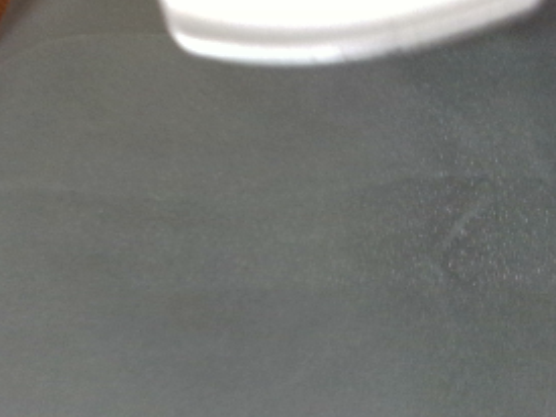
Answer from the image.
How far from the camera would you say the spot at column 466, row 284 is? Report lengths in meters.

Around 0.266 m.

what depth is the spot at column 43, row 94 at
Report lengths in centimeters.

Around 41.8 cm.

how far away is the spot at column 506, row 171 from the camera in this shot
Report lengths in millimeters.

Around 289 mm.

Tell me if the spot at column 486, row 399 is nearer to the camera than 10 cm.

No.

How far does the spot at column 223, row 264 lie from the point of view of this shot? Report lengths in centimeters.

Around 31.5 cm.

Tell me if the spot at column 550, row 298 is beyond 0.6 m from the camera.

No.

